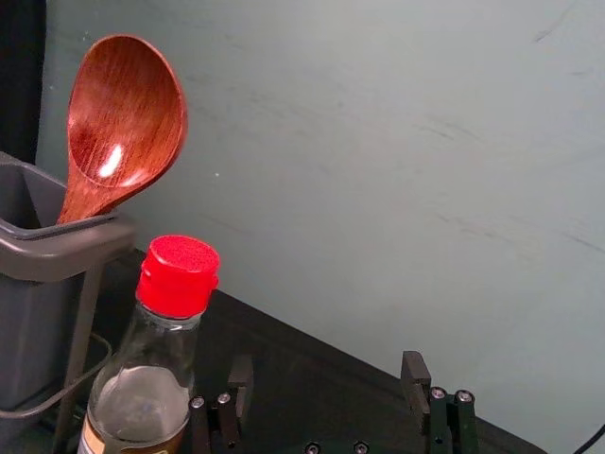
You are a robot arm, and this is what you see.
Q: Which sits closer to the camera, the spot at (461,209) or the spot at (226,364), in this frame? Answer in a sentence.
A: The spot at (226,364) is the nearer one.
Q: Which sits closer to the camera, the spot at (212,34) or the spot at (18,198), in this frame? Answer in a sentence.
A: The spot at (18,198) is the nearer one.
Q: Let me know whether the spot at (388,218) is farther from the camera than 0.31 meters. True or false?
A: True
